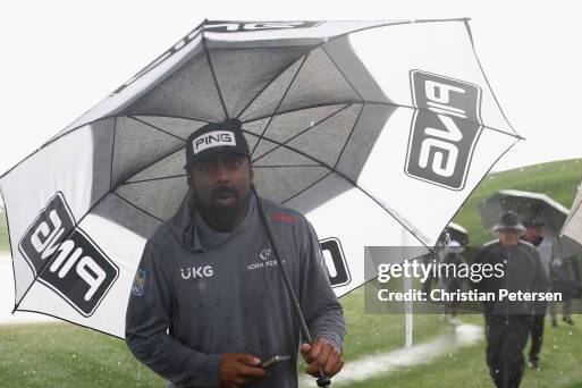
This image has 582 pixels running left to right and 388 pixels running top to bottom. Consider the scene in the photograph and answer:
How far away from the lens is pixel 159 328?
2.42 metres

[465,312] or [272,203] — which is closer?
[272,203]

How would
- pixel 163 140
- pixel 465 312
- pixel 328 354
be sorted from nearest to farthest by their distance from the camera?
pixel 328 354
pixel 163 140
pixel 465 312

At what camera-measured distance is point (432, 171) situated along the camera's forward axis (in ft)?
10.9

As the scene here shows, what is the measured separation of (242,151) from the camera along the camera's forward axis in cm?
253

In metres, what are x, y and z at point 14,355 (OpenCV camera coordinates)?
(-4.01, 2.34, 10.24)

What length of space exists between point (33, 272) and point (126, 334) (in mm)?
802

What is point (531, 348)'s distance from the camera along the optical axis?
9.81m

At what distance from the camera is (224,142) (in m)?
2.50

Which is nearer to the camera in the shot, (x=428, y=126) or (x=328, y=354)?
(x=328, y=354)

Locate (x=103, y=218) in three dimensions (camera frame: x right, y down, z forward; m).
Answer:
(-0.82, 0.11, 3.10)

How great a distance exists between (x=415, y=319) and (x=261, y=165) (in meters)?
10.4

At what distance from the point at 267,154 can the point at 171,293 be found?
3.37 ft

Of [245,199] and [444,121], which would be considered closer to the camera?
[245,199]

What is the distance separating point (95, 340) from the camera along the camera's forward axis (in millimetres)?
11004

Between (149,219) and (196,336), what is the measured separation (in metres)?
0.92

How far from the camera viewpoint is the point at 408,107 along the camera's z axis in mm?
3316

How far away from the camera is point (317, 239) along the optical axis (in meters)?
2.59

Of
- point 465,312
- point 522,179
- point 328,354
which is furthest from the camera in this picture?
point 522,179

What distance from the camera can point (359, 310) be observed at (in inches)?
539

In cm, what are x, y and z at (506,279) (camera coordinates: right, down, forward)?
(209, 83, 678)

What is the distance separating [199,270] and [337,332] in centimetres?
52

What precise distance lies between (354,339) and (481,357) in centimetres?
211
